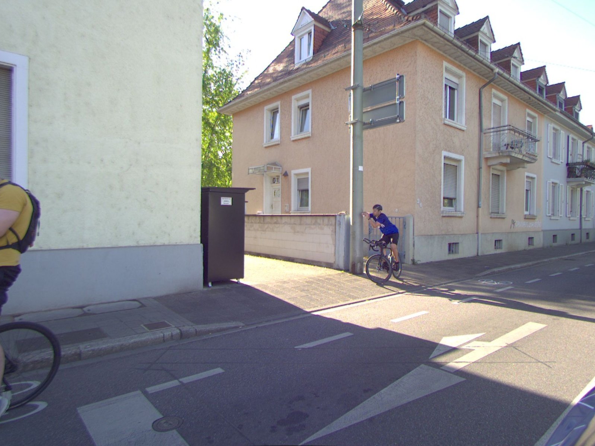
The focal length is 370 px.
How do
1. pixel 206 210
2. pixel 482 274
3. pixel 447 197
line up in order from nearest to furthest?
pixel 206 210, pixel 482 274, pixel 447 197

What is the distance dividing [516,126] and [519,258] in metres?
5.14

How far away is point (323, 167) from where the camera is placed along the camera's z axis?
15342 millimetres

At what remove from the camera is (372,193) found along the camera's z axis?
13494 millimetres

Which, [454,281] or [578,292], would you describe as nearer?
[578,292]

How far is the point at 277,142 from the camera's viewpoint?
17.7 meters

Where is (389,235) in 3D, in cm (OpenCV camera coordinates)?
(232, 29, 941)

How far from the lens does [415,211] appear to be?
1220 centimetres

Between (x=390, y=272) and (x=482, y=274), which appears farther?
(x=482, y=274)

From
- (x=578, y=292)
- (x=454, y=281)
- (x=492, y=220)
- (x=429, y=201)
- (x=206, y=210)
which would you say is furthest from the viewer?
(x=492, y=220)

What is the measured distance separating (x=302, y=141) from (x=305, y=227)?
639 cm

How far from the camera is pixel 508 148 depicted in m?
14.8

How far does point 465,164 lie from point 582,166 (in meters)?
17.1

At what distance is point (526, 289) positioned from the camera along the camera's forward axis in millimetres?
8349

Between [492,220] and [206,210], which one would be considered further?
[492,220]

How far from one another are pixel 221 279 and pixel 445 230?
8843 mm

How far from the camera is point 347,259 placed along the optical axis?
32.7ft

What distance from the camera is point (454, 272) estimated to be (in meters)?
10.7

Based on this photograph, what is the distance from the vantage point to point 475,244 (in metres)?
14.9

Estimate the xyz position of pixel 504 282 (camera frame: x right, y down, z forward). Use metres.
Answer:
(5.14, 1.42, 9.26)

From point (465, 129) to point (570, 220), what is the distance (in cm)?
1473

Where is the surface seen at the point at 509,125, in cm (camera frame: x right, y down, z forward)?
(967, -432, 1697)

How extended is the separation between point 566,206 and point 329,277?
70.5 ft
